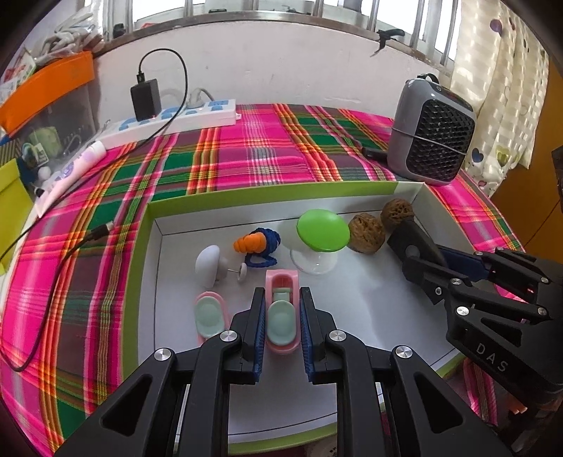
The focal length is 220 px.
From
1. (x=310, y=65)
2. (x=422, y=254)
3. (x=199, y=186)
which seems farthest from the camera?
(x=310, y=65)

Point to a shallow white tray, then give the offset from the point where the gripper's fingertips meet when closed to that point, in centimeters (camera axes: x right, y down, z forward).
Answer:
[352,299], offset (4.7, 0.5, 0.4)

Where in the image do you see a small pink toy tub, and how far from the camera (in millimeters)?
[282, 313], 102 millimeters

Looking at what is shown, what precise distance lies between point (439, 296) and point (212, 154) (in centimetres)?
25.9

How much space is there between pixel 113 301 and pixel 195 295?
6.7 cm

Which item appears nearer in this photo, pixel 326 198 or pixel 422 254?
pixel 422 254

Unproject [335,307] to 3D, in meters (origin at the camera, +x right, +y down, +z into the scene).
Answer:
(0.035, 0.044, 0.130)

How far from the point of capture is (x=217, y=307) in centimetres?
11.4

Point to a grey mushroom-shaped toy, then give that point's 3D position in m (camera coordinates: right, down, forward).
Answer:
(208,265), at (-0.041, 0.015, 0.118)

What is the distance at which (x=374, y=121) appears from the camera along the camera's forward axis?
0.382 meters

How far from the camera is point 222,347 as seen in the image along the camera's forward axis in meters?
0.071

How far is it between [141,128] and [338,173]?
299 mm

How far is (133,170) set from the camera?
0.700 feet

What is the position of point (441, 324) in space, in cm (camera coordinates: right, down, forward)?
(12.1, 6.4, 12.2)

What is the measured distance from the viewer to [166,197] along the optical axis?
0.599ft

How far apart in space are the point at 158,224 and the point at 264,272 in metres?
0.087

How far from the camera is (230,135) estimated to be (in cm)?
27.0

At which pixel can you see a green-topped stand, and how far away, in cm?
[322, 232], 12.8 cm

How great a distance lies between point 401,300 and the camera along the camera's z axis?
5.32 inches

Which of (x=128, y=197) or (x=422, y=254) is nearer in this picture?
(x=422, y=254)

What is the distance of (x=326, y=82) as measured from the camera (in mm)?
402
